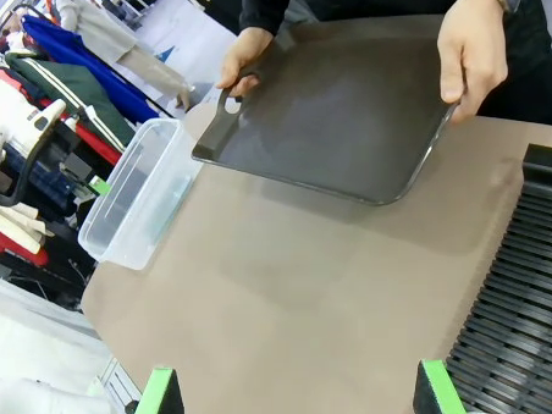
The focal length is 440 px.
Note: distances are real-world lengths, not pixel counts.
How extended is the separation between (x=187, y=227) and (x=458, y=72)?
0.609 metres

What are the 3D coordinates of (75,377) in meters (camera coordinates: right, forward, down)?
(-1.028, 1.962, 0.841)

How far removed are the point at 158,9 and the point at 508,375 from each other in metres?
6.384

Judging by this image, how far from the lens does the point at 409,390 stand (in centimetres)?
42.4

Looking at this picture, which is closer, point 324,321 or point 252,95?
point 324,321

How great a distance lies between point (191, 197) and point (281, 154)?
37.0 cm

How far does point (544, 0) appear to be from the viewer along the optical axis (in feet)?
5.781

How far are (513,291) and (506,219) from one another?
0.097 m

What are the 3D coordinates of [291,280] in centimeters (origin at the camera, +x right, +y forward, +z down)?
(2.1, 61.5, 10.3)

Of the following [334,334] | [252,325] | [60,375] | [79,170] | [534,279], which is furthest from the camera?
[60,375]

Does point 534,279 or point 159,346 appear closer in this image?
point 534,279

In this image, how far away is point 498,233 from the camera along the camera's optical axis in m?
0.448

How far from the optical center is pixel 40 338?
1814 millimetres

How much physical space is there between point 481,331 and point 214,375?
0.394m

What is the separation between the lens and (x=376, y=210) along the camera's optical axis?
580 millimetres

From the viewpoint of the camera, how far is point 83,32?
220.1 centimetres

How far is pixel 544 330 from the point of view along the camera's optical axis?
1.136 feet

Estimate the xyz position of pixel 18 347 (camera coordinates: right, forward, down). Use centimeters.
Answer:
(-121.8, 176.1, 62.9)

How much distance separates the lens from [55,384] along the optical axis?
1.904m

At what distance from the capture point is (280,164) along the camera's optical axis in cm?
58.2

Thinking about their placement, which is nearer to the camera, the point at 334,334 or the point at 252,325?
the point at 334,334

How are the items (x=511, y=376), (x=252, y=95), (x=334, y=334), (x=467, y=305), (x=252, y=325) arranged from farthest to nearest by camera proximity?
1. (x=252, y=95)
2. (x=252, y=325)
3. (x=334, y=334)
4. (x=467, y=305)
5. (x=511, y=376)

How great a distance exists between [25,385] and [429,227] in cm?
85.0
